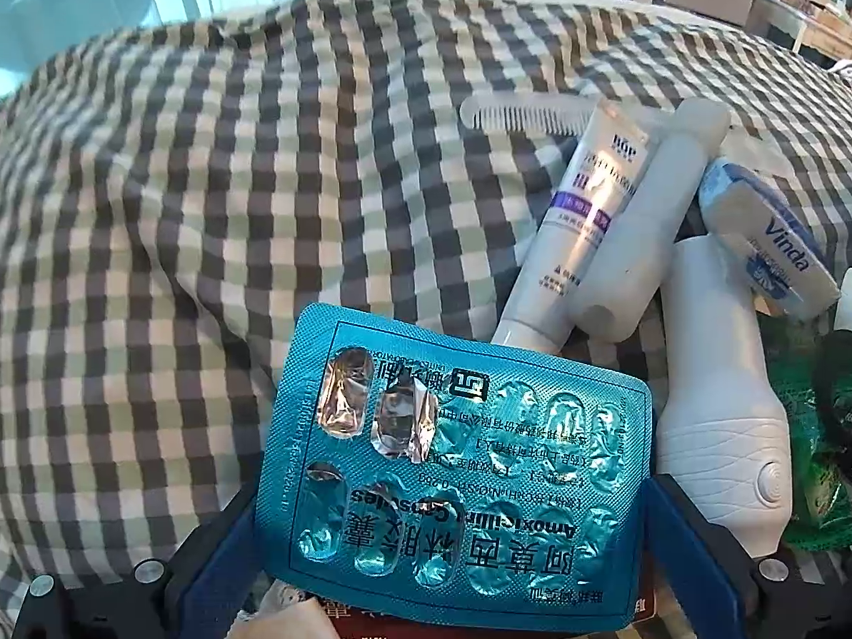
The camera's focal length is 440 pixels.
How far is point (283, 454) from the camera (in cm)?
9.2
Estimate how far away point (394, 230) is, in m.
0.161
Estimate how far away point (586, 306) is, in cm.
12.5
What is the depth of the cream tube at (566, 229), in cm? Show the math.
Physical size ≈ 1.9 cm
Opposite edges: (543, 219), (599, 245)
Apparent size = √((599 - 543)² + (245 - 219)²) = 62 px
Distance from the camera = focal length × physical size / apparent size = 440 × 1.9 / 62 = 13.5 cm
